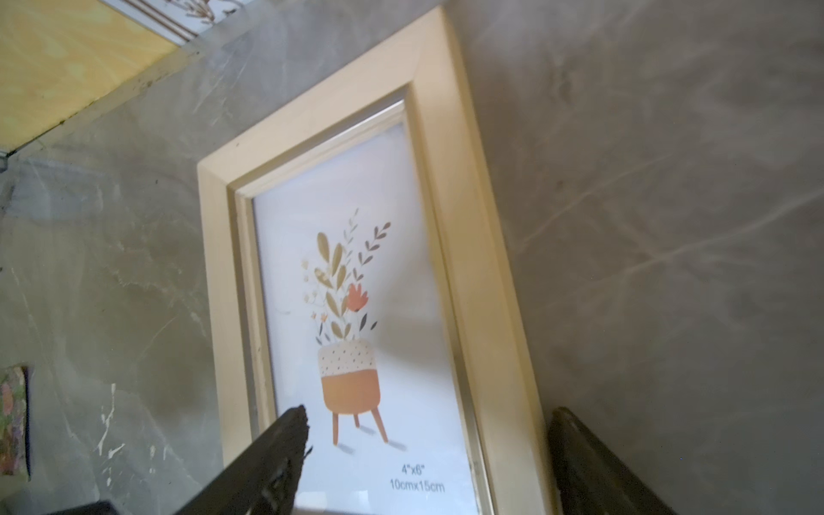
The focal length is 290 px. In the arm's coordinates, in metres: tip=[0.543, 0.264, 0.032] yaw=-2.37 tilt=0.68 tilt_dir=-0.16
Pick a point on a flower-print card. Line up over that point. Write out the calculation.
Flower-print card: at (362, 355)
Spot straight below the gripper: (442, 395)
Error right in the picture ≈ -0.040 m
Error up in the picture ≈ 0.011 m
Picture right, in the arm's axes = (cos(yaw), sin(yaw)) = (cos(-2.37), sin(-2.37)) = (-0.717, -0.697)
Picture up, in the arm's axes = (-sin(yaw), cos(yaw)) = (0.697, -0.717)
Move = error right × picture right + error up × picture up = -0.040 × (-0.717, -0.697) + 0.011 × (0.697, -0.717) = (0.036, 0.020) m
Goal = tip + move = (0.543, 0.264) + (0.036, 0.020) = (0.579, 0.284) m
Length of the move = √(0.036² + 0.020²) = 0.041 m
Lined up already (within 0.02 m)? 0.041 ≥ 0.02, so no
